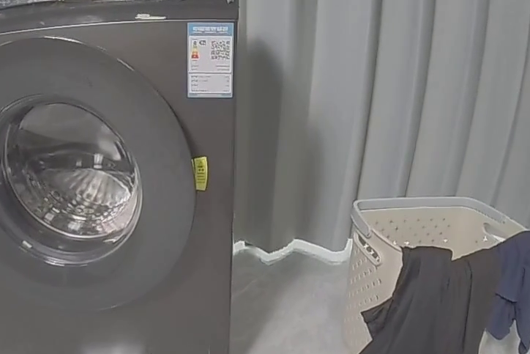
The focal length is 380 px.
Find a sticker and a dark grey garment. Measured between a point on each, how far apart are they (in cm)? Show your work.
Sticker: at (209, 40), depth ≈ 51.9 cm
Dark grey garment: at (429, 329), depth ≈ 61.4 cm
Gap in the image plane ≈ 60.2 cm
Depth gap = 61.4 − 51.9 = 9.5 cm
Distance = √(gap in the image plane² + depth gap²) = √(60.2² + 9.5²) = 60.9 cm
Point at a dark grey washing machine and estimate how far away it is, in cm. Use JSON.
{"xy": [72, 75], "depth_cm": 51.0}
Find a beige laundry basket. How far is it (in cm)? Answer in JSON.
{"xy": [370, 263], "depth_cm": 73.5}
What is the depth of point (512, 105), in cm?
104.7
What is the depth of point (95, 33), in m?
0.513
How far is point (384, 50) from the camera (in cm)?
104.8
